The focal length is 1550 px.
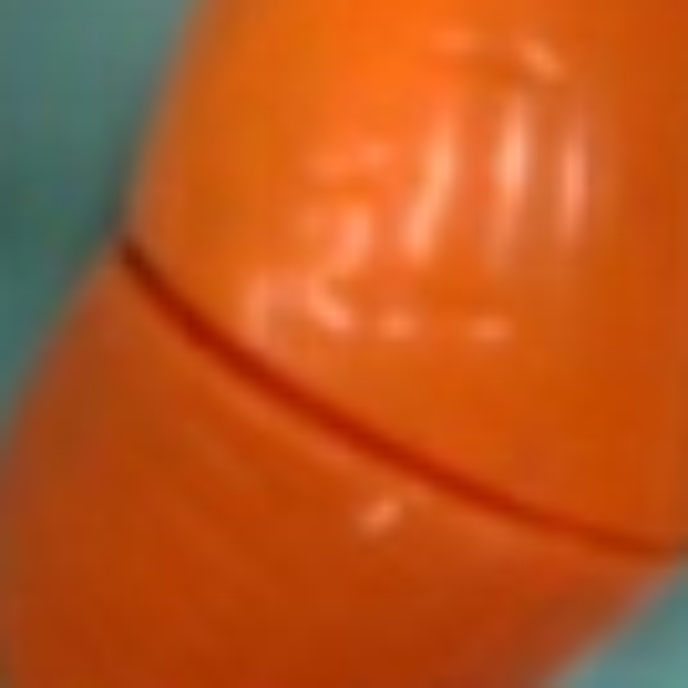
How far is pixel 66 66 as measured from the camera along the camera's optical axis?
11.1cm

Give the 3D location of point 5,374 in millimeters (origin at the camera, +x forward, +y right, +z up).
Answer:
(115, -25, -2)

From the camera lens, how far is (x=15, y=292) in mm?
114

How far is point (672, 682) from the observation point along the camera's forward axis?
0.128 m

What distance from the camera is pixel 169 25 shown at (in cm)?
11.2

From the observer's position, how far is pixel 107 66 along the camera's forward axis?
4.38 inches

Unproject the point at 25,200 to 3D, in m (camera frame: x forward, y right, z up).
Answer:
(0.113, -0.023, 0.010)

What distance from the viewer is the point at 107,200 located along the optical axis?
0.114 metres

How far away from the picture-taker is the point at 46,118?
0.366 ft

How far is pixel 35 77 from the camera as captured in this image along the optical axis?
0.110 meters

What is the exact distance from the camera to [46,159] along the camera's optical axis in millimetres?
112
